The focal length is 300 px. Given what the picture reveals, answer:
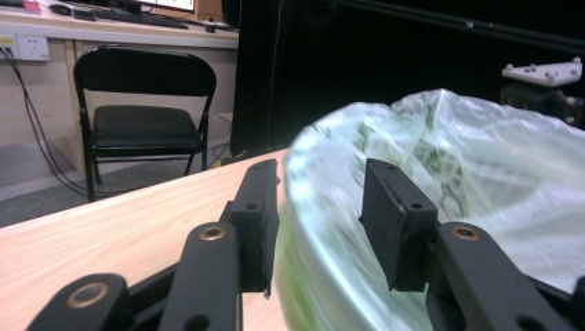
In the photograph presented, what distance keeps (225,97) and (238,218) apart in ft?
6.397

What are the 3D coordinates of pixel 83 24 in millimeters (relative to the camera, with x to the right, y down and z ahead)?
(-835, -564, 1182)

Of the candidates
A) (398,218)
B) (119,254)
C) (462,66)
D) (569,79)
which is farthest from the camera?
(462,66)

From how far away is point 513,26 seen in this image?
1.037 metres

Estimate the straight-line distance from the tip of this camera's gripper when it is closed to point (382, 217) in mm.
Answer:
35

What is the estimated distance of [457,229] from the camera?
67mm

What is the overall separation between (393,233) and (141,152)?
47.81 inches

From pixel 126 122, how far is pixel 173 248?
3.267 ft

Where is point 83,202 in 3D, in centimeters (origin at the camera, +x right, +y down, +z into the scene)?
(-95.2, 16.5, 135.0)

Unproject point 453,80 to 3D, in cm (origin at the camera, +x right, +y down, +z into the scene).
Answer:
(63.6, -33.8, 118.2)

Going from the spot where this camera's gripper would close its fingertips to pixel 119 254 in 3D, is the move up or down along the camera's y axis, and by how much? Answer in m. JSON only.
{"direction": "down", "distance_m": 0.107}

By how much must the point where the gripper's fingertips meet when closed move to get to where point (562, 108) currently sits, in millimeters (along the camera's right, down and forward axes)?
(228, -58, 149)

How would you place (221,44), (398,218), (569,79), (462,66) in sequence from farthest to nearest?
(221,44), (462,66), (569,79), (398,218)

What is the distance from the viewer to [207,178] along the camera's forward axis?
1.893 ft

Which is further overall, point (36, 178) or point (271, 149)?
point (271, 149)

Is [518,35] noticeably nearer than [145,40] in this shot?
Yes

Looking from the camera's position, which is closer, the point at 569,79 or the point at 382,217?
the point at 382,217

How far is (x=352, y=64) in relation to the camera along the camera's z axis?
1.466 metres

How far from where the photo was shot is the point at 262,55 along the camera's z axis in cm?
159.0

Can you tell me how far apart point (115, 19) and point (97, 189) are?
807 mm

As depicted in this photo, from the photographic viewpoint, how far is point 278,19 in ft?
5.014

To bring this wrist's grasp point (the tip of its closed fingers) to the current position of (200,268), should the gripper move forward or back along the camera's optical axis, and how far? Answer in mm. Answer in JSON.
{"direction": "back", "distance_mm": 58}

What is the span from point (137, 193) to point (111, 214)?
0.060 meters

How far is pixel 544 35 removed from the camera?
0.986 metres

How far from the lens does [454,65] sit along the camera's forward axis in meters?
1.166

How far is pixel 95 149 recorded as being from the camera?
1048 mm

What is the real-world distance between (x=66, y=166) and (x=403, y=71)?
1660 millimetres
